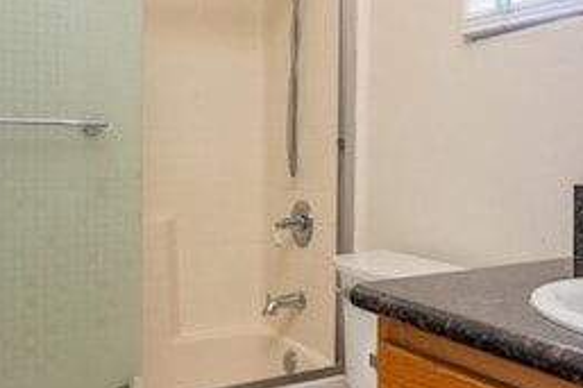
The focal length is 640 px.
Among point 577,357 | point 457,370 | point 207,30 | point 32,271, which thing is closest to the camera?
point 577,357

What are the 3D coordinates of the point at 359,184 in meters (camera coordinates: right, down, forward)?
(0.22, -0.03, 1.97)

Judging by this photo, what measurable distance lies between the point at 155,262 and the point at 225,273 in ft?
0.98

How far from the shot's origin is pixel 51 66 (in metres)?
1.77

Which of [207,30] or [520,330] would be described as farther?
[207,30]

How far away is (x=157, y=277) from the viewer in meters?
2.42

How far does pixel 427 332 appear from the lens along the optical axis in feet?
2.68

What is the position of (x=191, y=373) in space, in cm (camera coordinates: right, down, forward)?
(-34, 63, 240)

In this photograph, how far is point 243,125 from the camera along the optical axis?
2.61m

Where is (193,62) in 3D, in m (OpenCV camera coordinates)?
(-0.36, -0.51, 2.51)

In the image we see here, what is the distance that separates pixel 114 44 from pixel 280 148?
848mm

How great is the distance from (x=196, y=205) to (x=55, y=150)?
2.70 feet

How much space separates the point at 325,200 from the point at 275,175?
443mm

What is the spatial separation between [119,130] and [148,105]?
0.63 m

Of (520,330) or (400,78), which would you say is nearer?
(520,330)

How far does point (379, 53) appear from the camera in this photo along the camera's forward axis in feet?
6.10

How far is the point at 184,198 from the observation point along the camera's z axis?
252 centimetres

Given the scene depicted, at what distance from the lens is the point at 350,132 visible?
1979mm

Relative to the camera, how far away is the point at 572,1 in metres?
1.22

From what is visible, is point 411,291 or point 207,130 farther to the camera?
point 207,130

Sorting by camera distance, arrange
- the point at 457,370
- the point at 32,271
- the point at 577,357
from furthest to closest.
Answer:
the point at 32,271 > the point at 457,370 > the point at 577,357

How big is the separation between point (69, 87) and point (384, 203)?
92 centimetres

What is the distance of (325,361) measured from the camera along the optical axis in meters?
2.10
